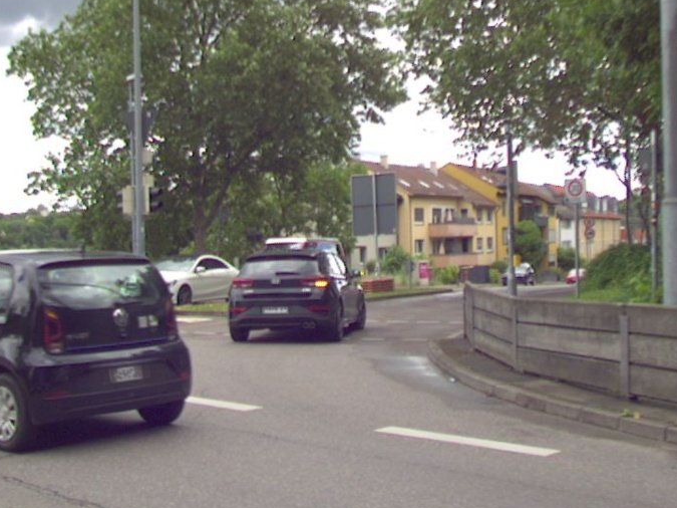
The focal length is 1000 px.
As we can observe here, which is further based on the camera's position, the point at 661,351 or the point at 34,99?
the point at 34,99

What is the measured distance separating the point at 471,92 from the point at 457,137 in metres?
2.68

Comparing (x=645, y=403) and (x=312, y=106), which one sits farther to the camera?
(x=312, y=106)

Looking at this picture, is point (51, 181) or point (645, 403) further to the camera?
point (51, 181)

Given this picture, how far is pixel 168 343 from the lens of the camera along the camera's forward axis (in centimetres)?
675

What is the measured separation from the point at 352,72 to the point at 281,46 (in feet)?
25.1

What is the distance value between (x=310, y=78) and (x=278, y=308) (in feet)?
81.2

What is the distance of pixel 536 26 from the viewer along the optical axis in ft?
101

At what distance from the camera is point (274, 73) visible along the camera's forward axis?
128ft

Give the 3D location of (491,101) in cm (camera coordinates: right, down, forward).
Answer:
(518, -504, 3439)

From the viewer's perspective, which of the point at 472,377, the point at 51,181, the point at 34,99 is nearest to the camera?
the point at 472,377

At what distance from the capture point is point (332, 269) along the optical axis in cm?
1612

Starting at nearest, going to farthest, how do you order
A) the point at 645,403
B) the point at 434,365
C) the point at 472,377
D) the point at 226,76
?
the point at 645,403
the point at 472,377
the point at 434,365
the point at 226,76

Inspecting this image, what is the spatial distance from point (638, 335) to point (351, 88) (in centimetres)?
3637

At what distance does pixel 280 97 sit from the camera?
130 feet

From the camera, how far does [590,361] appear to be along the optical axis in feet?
30.1

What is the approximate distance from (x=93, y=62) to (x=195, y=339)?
115 feet

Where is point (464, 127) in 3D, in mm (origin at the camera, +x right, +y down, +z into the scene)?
(4063, -4012, 32809)

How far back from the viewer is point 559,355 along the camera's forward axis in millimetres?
9683

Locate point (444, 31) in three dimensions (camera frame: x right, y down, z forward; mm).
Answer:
(3481, -7178, 33386)

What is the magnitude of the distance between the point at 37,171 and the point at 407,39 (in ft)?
55.8

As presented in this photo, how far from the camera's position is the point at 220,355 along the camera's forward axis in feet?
23.1

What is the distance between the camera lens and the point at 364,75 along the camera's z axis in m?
46.3
